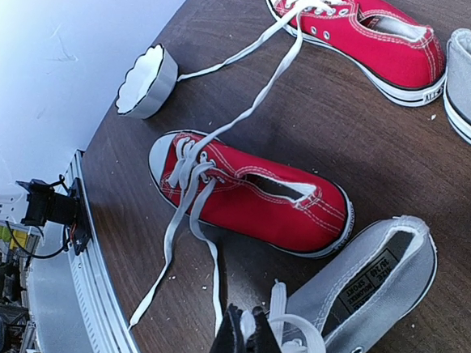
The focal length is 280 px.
Suppose the fingertips of the gripper sit at the origin. Along the camera axes, x right, y down, z forward, where is the grey shoe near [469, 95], in centimeters?
(14.3, -10.2, 3.5)
Position of the red sneaker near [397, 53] w.r.t. the fingertips, camera axes x right, y down, z forward, in centimeters.
(10.7, -13.6, 6.5)
